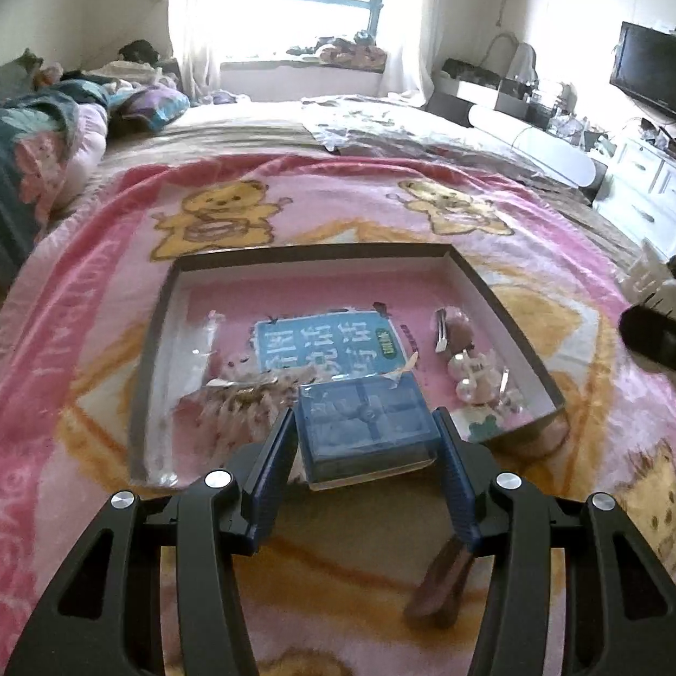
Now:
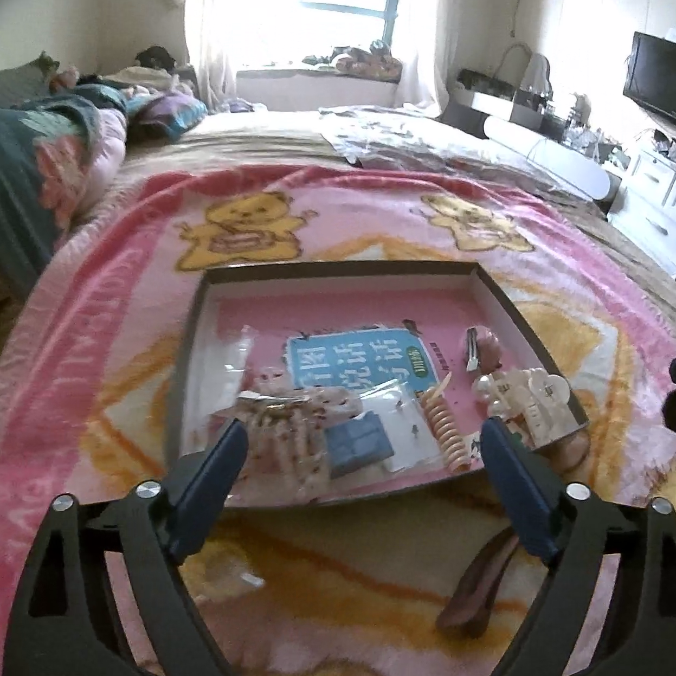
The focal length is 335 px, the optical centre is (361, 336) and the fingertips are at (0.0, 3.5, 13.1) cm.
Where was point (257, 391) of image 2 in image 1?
[225, 378]
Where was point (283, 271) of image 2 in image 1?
[253, 256]
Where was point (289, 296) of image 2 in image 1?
[259, 281]
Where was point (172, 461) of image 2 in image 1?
[136, 445]
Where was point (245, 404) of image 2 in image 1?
[216, 392]
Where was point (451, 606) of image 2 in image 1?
[419, 596]
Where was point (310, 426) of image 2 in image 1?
[281, 406]
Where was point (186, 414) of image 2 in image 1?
[153, 400]
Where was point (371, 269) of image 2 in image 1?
[342, 253]
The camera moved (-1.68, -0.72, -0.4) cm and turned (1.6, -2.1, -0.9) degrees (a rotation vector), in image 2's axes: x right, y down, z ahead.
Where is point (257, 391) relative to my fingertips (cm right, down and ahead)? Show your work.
Same point in image 1: (225, 378)
Lens distortion: too large to triangulate
Depth by eye ~ 22.1 cm
Right of the camera ~ -7.1 cm
Down from the camera ~ 3.8 cm
From the fingertips = (right, down, depth) - fingertips = (-7.1, 3.8, 22.1) - (0.0, 3.5, 13.1) = (-7.1, 0.3, 9.0) cm
Between the fingers? no
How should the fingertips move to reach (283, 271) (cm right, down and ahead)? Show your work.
Same point in image 1: (253, 256)
Lens distortion: too large to triangulate
Depth by eye ~ 32.1 cm
Right of the camera ~ -7.7 cm
Down from the camera ~ -6.4 cm
From the fingertips = (right, down, depth) - fingertips = (-7.7, -6.4, 32.1) - (0.0, 3.5, 13.1) = (-7.7, -9.9, 19.0) cm
Between the fingers? no
